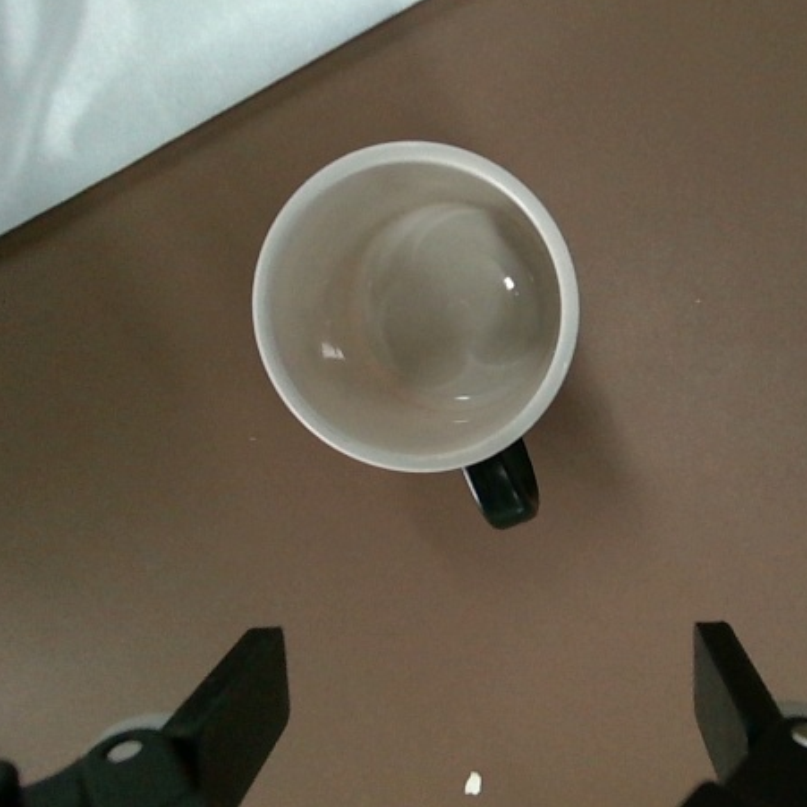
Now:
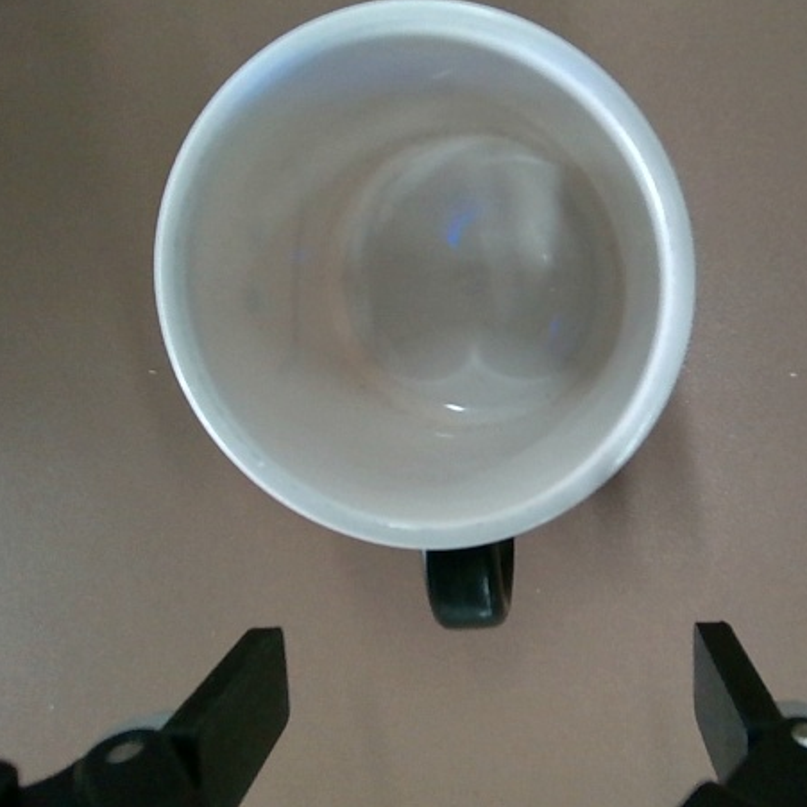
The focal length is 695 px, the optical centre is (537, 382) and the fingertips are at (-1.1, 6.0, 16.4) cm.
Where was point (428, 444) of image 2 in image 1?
[454, 429]
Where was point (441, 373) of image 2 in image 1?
[450, 376]
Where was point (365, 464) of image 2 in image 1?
[415, 436]
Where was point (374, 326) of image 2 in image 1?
[394, 356]
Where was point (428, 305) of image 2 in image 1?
[428, 331]
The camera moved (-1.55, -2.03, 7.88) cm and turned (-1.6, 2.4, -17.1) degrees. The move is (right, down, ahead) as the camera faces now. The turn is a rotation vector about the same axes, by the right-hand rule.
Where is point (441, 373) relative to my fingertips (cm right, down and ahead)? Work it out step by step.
Same point in image 1: (450, 376)
Lens distortion: small
With the camera's turn undone = (450, 376) rotated by (1.6, -2.4, 17.1) degrees = (429, 327)
Parallax in y = 327 - 373 = -46 px
Pixels from centre = 327 - 382 = -55 px
Depth = (focal length * move down - pixels from centre * move ahead) / parallax = (695 * (-2.03) - (-55) * 7.88) / (-46) = (-1410.85 - (-433.4)) / (-46) = -977.45 / (-46) = 21.2 cm
Right of the camera = (x - centre x) * depth / focal length = (441 - 537) * 21.2 / 695 = -2.9 cm
Down from the camera = (y - centre y) * depth / focal length = (373 - 382) * 21.2 / 695 = -0.3 cm
Offset = (right, down, depth) - fingertips = (-2.9, -0.3, 21.2) - (-1.1, 6.0, 16.4) = (-1.8, -6.3, 4.8) cm
Would the fingertips close on that exact spot? no
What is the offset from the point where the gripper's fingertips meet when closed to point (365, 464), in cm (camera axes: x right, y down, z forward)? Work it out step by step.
Same point in image 1: (415, 436)
Lens distortion: small
With the camera's turn undone = (415, 436) rotated by (1.6, -2.4, 17.1) degrees = (378, 374)
Parallax in y = 374 - 464 = -90 px
Pixels from centre = 374 - 382 = -8 px
Depth = (focal length * move down - pixels from centre * move ahead) / parallax = (695 * (-2.03) - (-8) * 7.88) / (-90) = (-1410.85 - (-63.04)) / (-90) = -1347.81 / (-90) = 15.0 cm
Right of the camera = (x - centre x) * depth / focal length = (365 - 537) * 15.0 / 695 = -3.7 cm
Down from the camera = (y - centre y) * depth / focal length = (464 - 382) * 15.0 / 695 = 1.8 cm
Offset = (right, down, depth) - fingertips = (-3.7, 1.8, 15.0) - (-1.1, 6.0, 16.4) = (-2.6, -4.2, -1.4) cm
Would the fingertips close on that exact spot? no
